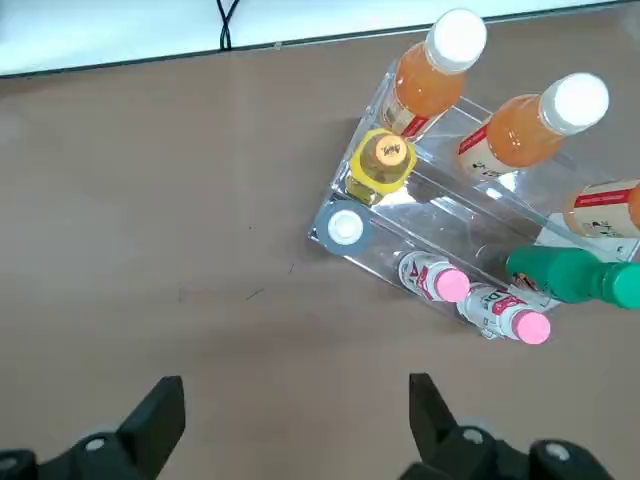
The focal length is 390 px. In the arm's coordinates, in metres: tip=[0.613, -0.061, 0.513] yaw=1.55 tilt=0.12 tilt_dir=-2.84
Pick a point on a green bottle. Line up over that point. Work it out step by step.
Green bottle: pixel (572, 275)
Spot straight below the gripper: (328, 273)
Error right in the picture: about 0.271 m
Error up in the picture: about 0.016 m
Picture right, in the arm's axes = (cos(yaw), sin(yaw)) = (cos(1.55), sin(1.55)) = (0.021, 1.000)
Picture up, in the arm's axes = (-sin(yaw), cos(yaw)) = (-1.000, 0.021)
Move = error right * picture right + error up * picture up = 0.271 * (0.021, 1.000) + 0.016 * (-1.000, 0.021) = (-0.010, 0.271) m
Goal = tip + move = (0.613, -0.061) + (-0.010, 0.271) = (0.603, 0.210) m
Distance to move = sqrt((-0.010)^2 + 0.271^2) = 0.271 m
Lined up to begin with (within 0.02 m)? 0.271 >= 0.02, so no
